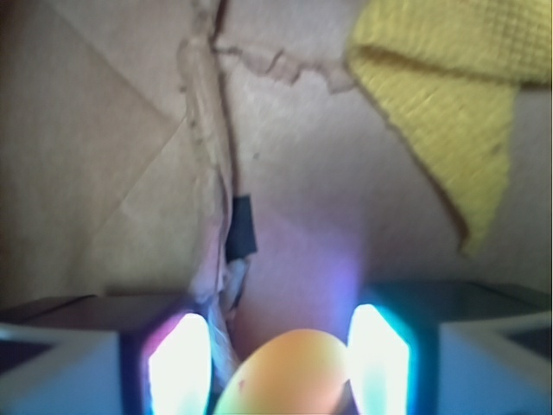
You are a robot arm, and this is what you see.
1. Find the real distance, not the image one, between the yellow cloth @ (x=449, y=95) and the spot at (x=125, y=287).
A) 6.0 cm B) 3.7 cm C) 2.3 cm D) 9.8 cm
D
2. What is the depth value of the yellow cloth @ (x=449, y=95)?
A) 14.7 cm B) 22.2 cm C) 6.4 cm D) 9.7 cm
C
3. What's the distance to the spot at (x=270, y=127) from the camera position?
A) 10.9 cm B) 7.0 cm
B
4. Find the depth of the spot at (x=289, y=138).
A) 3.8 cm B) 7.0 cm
B
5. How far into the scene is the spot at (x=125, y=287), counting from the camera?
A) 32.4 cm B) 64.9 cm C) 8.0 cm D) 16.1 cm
C
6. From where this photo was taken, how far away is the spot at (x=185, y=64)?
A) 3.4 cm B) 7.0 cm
B
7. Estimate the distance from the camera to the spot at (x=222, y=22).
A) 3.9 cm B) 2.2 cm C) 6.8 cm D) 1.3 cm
C
